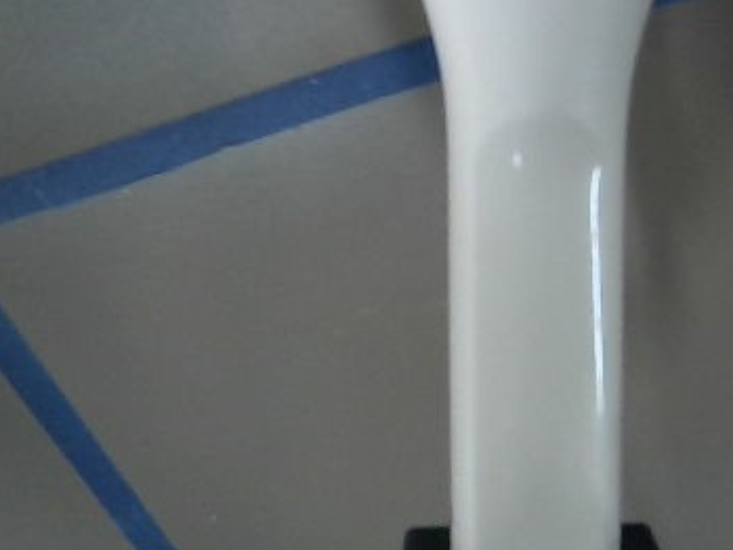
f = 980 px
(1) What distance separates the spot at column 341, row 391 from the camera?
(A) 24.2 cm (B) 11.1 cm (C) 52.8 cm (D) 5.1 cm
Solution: A
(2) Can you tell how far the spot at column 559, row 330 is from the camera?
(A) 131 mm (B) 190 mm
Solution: A
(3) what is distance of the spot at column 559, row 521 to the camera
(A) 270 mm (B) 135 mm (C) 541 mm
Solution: B
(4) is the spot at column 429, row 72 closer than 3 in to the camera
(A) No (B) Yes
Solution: A
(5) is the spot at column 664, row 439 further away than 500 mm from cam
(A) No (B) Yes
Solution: A
